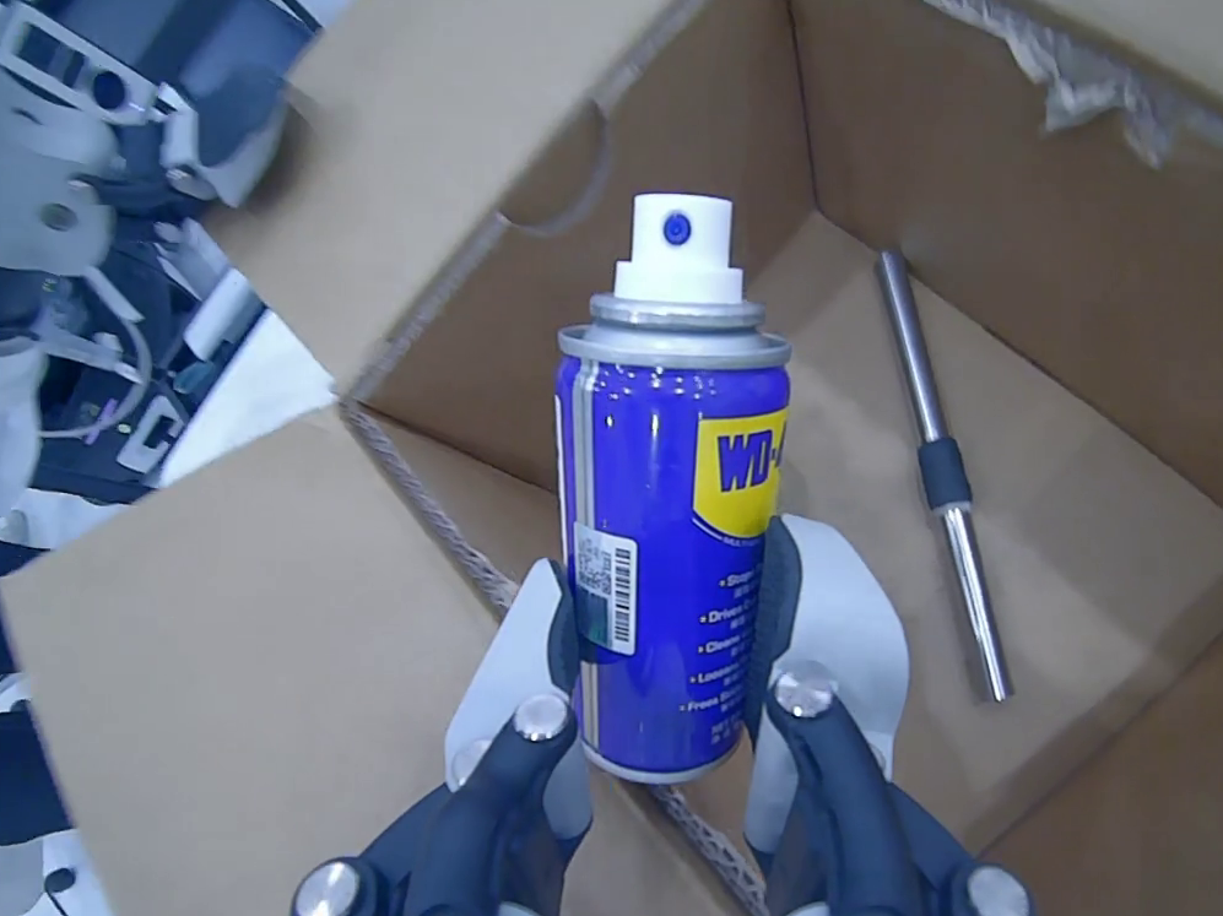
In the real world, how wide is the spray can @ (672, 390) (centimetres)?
Close to 3.9 cm.
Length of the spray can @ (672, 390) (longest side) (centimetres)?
close to 10.9 cm
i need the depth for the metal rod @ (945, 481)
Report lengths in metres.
About 0.279 m from the camera.
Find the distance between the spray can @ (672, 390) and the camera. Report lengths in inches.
Looks like 3.6 in.
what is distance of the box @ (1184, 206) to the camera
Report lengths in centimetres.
It's about 15.5 cm away.
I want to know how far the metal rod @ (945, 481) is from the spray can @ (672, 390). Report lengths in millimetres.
Estimated: 223 mm.
